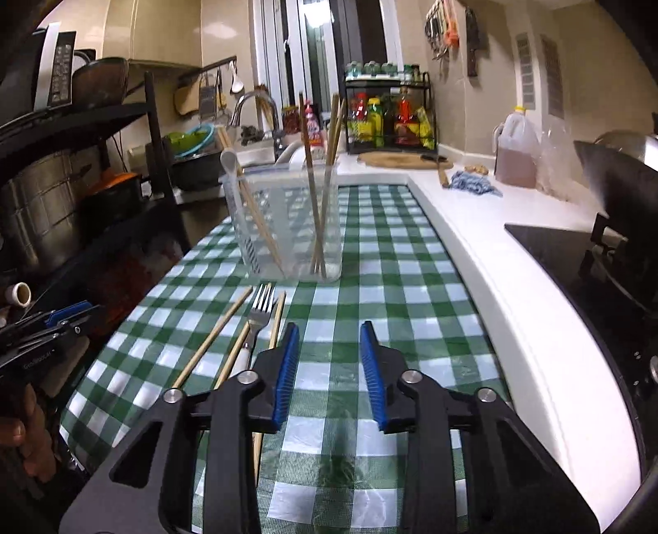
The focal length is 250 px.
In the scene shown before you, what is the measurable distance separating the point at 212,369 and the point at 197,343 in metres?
0.05

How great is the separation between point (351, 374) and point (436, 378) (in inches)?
3.05

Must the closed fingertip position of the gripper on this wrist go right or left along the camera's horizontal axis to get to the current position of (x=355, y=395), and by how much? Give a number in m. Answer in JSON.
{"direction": "right", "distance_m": 0.022}

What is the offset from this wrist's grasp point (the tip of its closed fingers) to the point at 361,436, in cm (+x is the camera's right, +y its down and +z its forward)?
(2.4, 9.1, 3.2)

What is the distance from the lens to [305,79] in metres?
1.06

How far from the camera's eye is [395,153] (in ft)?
2.90

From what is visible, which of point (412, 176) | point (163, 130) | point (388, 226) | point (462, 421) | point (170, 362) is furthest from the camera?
point (163, 130)

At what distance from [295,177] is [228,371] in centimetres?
21.7

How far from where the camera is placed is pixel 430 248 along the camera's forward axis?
1.283 ft

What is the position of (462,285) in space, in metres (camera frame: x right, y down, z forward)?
(0.176, 0.022, 0.301)

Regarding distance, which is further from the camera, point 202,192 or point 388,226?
point 202,192

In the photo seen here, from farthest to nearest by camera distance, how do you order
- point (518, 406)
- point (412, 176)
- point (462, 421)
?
1. point (412, 176)
2. point (518, 406)
3. point (462, 421)

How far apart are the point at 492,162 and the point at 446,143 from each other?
9.60 inches

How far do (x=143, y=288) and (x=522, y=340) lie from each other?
0.98 m

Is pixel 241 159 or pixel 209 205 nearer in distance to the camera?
pixel 209 205

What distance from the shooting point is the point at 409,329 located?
0.25m

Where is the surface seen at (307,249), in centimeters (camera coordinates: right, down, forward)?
(-2.7, -2.5, 32.2)

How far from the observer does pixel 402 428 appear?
0.211ft

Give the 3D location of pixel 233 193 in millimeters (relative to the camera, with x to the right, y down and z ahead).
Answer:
(-119, -95, 291)

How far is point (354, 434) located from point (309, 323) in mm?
135

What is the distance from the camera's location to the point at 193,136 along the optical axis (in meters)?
0.97

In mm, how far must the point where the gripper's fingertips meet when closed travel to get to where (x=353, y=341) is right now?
125

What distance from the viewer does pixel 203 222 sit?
2.736ft

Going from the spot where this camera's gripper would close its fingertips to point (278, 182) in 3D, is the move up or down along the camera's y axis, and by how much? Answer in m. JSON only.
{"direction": "up", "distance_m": 0.135}

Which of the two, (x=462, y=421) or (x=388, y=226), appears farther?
(x=388, y=226)

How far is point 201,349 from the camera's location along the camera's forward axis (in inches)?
9.63

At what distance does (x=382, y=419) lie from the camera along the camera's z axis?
0.215 ft
